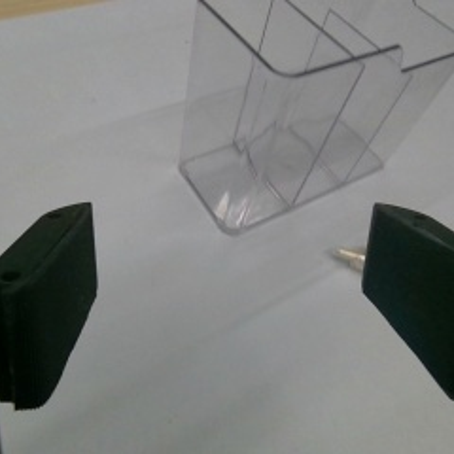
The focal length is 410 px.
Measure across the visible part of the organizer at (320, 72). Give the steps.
Real size ~ 12.8 cm
Edge pixels: (186, 116), (417, 116)
Apparent size = 417 - 186 = 231 px
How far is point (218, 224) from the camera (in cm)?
22.7
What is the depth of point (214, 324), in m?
0.193
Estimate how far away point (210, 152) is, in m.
0.201
